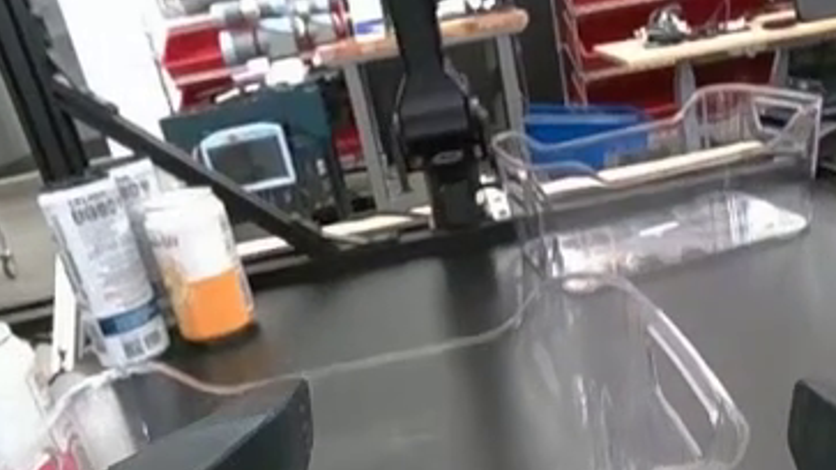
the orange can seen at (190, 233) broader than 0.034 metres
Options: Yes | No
Yes
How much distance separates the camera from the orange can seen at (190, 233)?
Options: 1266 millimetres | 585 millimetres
585 millimetres
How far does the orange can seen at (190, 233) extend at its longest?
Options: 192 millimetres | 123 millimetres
123 millimetres
